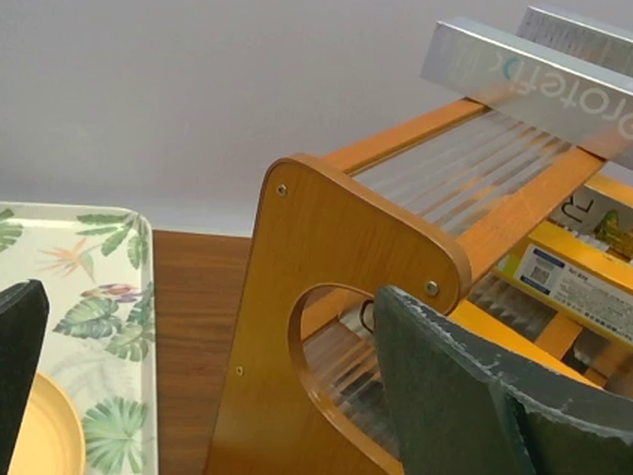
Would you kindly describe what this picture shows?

Dark gripper fingers are near a wooden rack holding silver and yellow boxes, with a leaf-patterned tray and a yellow round dish to the left on a brown wooden surface against a pale wall.

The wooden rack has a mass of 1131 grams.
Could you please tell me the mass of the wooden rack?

The wooden rack has a mass of 1131 grams.

Euclidean distance, fingertips → the yellow plate at (44, 469)? Report lengths in mm.

Distance from the claw tips to the yellow plate at (44, 469) is estimated at 361 millimeters.

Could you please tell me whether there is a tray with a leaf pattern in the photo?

Yes, there is a light tray decorated with green leaves on the left.

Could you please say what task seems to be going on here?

The gripper seems to be reaching towards the wooden rack, perhaps to handle it or the boxes on it.

